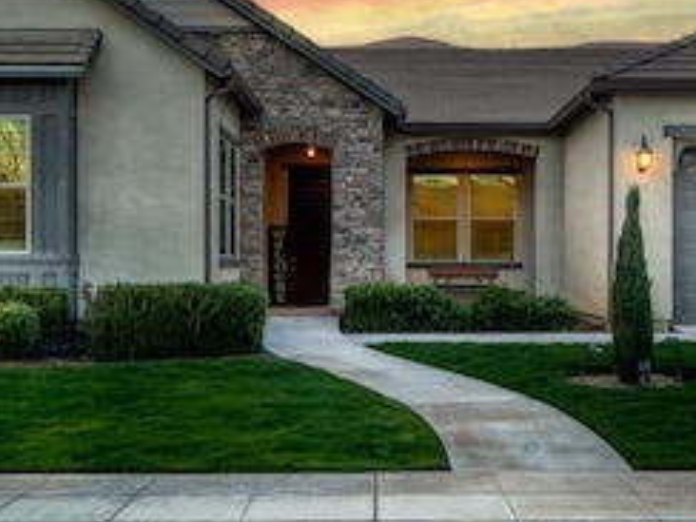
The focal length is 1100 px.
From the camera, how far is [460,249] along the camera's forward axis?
78.4ft

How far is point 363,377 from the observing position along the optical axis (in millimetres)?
13445

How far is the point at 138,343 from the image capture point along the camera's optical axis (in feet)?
48.3

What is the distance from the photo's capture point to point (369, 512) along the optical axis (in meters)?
7.54

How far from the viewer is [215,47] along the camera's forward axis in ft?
70.8

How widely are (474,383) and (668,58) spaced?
830 centimetres

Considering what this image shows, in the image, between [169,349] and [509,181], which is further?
[509,181]

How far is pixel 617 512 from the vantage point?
7.47 m

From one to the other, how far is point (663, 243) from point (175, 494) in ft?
38.6

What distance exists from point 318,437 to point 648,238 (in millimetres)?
9692

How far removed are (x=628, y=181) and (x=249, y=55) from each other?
311 inches

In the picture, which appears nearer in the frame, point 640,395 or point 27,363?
point 640,395

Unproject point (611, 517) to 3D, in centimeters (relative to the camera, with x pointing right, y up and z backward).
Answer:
(179, -174, -732)

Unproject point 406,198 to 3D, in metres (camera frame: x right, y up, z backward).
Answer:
(1.26, 1.32, -23.31)

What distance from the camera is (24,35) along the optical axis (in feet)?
55.5

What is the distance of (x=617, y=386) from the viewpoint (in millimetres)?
12263

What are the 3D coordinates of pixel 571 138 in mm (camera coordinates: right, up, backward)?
(4547, 2476, -22148)

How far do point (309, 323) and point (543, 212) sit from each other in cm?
622

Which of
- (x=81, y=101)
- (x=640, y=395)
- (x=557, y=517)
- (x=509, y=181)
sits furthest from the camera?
(x=509, y=181)

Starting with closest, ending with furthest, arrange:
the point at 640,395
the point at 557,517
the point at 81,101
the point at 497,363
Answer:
the point at 557,517, the point at 640,395, the point at 497,363, the point at 81,101

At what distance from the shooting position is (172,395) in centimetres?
1202

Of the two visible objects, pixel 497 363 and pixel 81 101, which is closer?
pixel 497 363

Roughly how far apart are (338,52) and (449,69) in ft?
11.2
